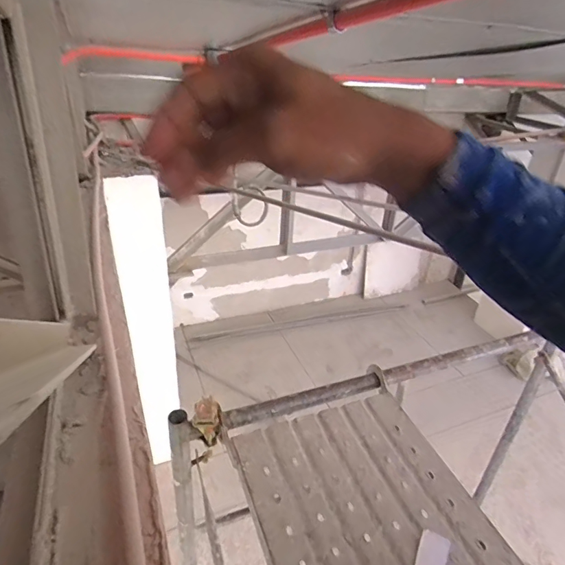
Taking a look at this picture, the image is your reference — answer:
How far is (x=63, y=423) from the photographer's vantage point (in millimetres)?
621

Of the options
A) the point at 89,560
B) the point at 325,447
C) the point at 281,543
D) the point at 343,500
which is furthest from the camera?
the point at 325,447

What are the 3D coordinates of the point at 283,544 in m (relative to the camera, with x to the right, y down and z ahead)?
(0.003, 0.448, 0.734)

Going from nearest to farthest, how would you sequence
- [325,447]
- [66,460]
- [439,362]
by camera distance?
[66,460] → [325,447] → [439,362]

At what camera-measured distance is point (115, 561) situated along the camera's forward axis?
18.25 inches

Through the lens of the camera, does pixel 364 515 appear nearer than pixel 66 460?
No

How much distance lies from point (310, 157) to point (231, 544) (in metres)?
2.695

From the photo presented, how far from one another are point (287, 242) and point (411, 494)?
6.221ft

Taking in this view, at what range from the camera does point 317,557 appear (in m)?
0.719

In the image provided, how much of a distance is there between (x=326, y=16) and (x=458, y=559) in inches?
36.57

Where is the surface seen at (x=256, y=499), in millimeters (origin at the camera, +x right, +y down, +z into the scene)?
(-47, 400, 794)

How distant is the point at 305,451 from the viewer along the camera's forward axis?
2.950ft

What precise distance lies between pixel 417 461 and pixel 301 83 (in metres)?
0.863

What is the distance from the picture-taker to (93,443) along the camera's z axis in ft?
1.982

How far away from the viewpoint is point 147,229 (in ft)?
6.847

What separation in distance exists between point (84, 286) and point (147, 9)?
785 mm

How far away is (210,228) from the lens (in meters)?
2.263

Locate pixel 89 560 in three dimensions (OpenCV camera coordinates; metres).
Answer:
(-0.202, 0.291, 0.458)

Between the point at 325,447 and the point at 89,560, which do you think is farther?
the point at 325,447

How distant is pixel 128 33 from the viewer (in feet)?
3.812

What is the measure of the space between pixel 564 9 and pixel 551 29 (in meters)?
0.130

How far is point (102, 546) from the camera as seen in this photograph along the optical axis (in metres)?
0.474

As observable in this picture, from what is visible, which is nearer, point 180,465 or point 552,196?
point 552,196
